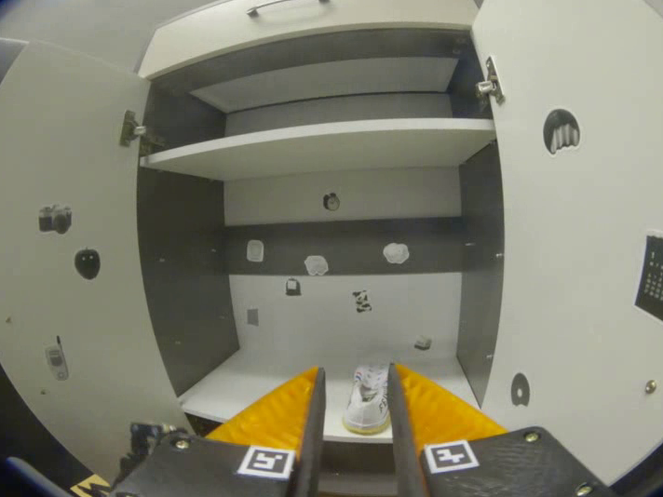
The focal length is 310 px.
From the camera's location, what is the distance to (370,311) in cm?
60.5

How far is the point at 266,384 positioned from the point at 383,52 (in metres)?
0.685

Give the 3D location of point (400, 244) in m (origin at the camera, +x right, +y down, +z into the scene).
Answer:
(0.139, -0.009, 0.585)

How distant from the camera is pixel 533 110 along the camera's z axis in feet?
0.585

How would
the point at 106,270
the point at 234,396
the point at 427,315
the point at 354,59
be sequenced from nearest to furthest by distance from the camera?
the point at 106,270 → the point at 354,59 → the point at 234,396 → the point at 427,315

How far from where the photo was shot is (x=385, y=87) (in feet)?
1.723

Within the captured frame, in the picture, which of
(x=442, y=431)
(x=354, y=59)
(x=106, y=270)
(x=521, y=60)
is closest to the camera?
(x=442, y=431)

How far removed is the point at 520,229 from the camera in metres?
0.242

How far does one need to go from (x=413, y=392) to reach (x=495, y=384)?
251 mm

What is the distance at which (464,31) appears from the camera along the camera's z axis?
0.265m

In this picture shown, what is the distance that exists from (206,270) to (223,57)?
1.477 ft

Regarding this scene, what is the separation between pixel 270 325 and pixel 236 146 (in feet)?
1.481

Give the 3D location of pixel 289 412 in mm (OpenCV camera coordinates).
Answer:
(-18, 73, 100)

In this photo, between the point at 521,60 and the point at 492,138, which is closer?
the point at 521,60

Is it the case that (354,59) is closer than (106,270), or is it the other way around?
(106,270)

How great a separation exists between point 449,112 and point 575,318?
561mm

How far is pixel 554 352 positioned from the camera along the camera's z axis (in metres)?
0.166

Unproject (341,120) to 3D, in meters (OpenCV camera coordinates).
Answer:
(0.018, -0.312, 0.586)

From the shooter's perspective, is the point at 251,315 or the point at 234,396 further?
the point at 251,315

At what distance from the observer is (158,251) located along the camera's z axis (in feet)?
1.419

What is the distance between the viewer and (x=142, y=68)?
33.8 centimetres

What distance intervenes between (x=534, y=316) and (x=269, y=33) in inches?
19.51

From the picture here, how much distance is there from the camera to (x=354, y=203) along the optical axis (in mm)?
597
